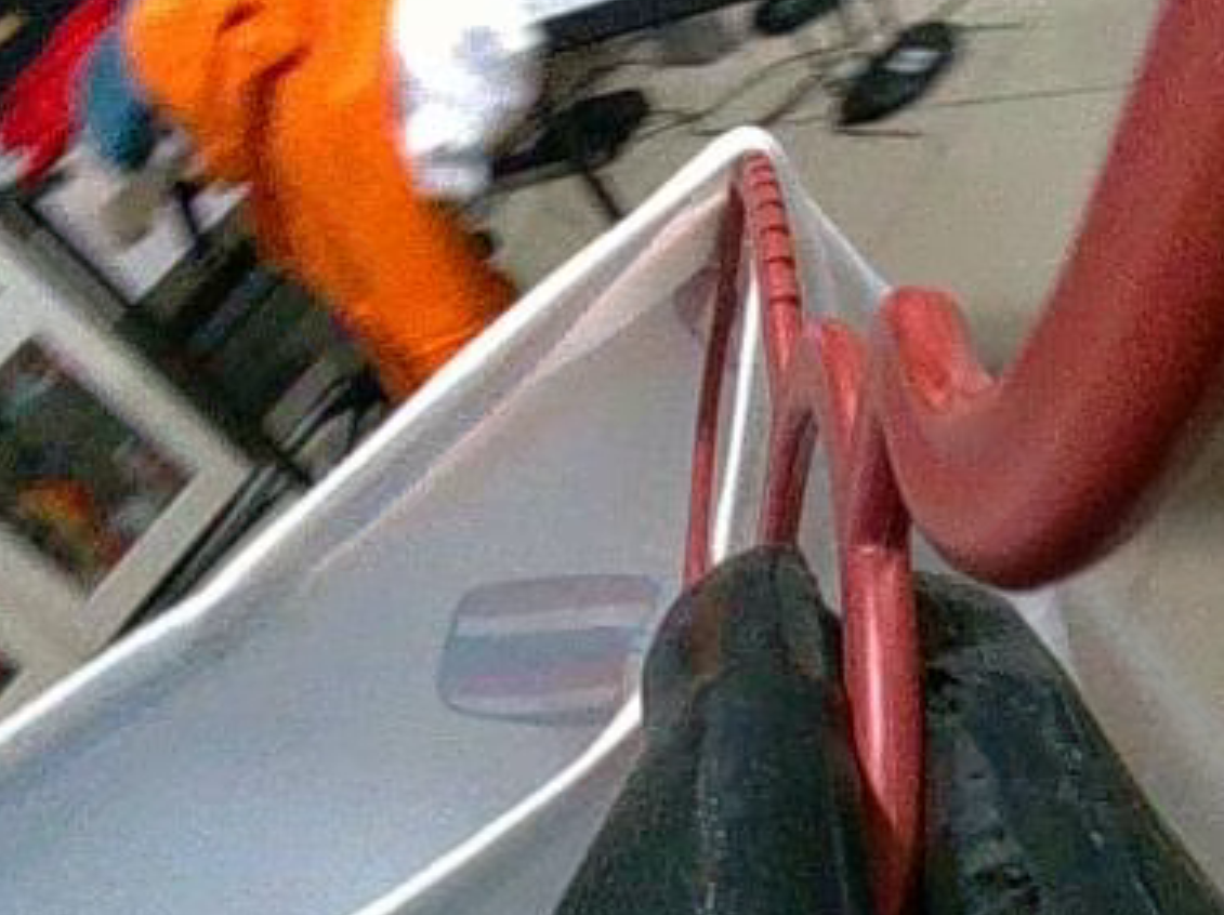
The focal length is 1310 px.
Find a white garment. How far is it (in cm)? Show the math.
Location: (465, 34)
Edges: (394, 74), (540, 74)
Apparent size = 540 - 394 = 146 px
True size ≈ 7.9 cm
Depth = focal length · true size / apparent size = 1310 · 7.9 / 146 = 70.9 cm
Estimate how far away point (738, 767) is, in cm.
6.6
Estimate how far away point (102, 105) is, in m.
0.844
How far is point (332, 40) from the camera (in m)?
0.711
